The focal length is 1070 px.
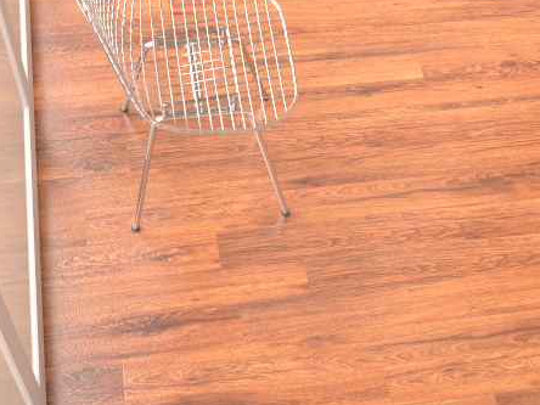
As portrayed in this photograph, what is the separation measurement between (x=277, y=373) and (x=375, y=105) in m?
1.00

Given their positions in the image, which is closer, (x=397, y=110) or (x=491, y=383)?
(x=491, y=383)

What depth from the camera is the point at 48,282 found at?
121 inches

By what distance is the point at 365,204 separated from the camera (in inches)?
128

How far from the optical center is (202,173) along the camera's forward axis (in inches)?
130

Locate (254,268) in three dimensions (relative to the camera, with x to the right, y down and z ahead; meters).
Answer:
(-0.04, 0.19, 3.12)

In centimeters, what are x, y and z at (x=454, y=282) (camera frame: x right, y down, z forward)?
(54, 23, 310)

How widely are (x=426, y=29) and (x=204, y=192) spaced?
1.00 m

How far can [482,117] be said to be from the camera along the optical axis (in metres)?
3.45

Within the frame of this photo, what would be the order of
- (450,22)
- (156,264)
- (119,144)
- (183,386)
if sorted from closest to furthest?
1. (183,386)
2. (156,264)
3. (119,144)
4. (450,22)

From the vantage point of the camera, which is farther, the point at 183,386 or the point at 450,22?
the point at 450,22

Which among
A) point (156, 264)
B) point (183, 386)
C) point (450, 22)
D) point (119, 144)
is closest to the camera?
point (183, 386)

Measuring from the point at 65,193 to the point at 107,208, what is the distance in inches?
5.4

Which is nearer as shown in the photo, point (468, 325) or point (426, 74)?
point (468, 325)

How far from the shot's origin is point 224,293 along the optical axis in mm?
3066

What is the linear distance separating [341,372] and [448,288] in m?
0.42

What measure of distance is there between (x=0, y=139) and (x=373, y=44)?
4.64 ft

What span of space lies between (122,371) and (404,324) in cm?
79

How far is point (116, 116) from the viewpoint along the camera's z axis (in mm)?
3426

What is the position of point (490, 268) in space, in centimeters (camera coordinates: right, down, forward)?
(65, 19, 313)

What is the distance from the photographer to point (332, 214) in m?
3.23

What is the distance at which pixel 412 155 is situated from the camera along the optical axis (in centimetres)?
336

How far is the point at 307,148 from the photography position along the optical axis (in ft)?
11.0
